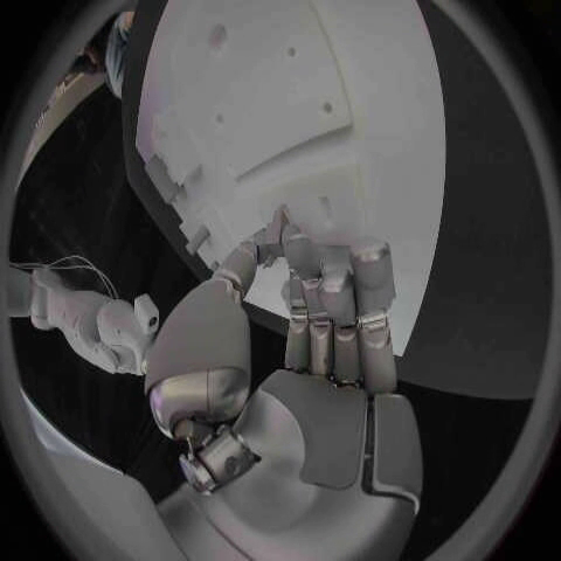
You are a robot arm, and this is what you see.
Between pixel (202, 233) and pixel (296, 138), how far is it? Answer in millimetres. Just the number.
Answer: 176
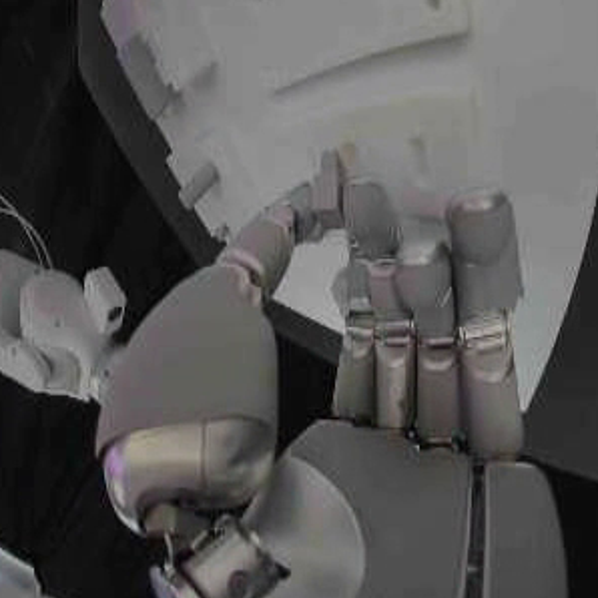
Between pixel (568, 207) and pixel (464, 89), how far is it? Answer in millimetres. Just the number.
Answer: 64
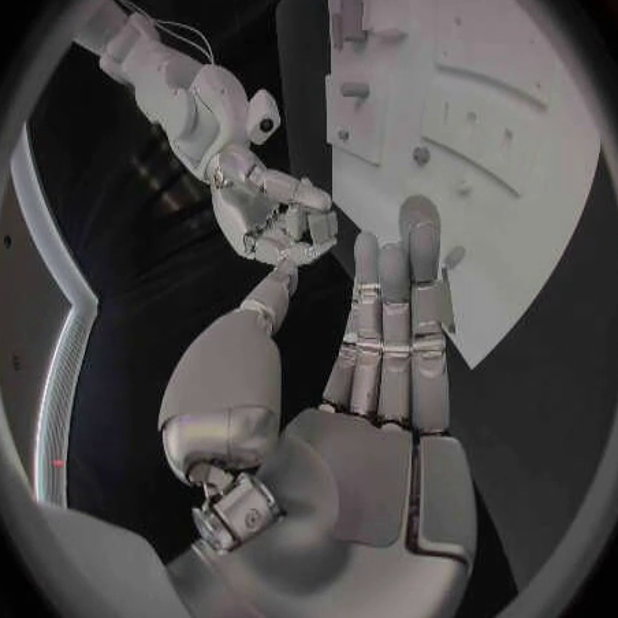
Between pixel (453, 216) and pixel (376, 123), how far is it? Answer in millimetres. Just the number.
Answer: 141
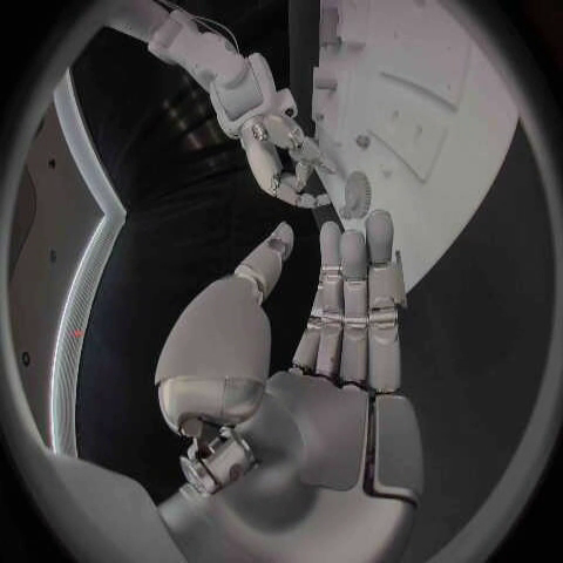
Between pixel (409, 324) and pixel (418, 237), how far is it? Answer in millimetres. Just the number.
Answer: 95
